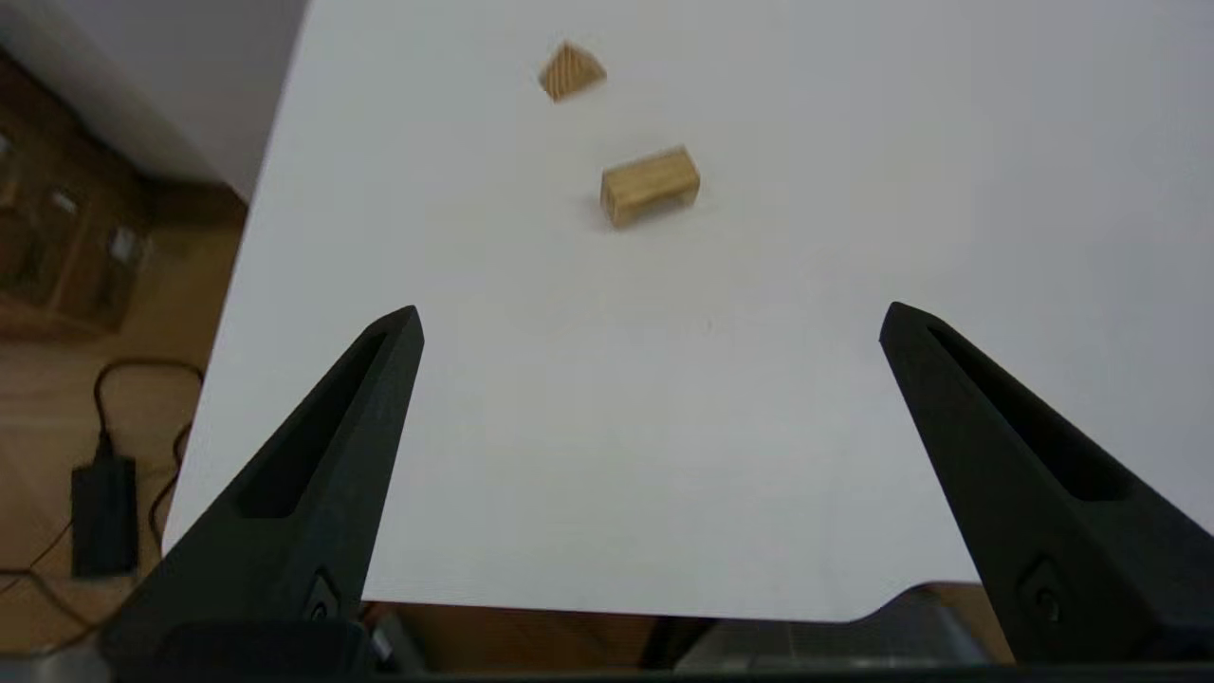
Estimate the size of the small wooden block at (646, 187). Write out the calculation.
Actual size ≈ 6.6 cm
Edge pixels: (600, 202), (696, 171)
Size in the image = sqrt((696 - 600)^2 + (202 - 171)^2) = 101 px
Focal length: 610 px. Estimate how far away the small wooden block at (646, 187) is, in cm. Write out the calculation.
Depth = focal length * actual size / size in the image = 610 * 6.6 / 101 = 39.9 cm
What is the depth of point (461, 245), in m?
0.409
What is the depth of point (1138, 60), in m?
0.501
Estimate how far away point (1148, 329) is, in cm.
42.3
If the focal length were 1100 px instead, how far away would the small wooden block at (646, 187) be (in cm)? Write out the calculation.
Depth = focal length * actual size / size in the image = 1100 * 6.6 / 101 = 71.9 cm
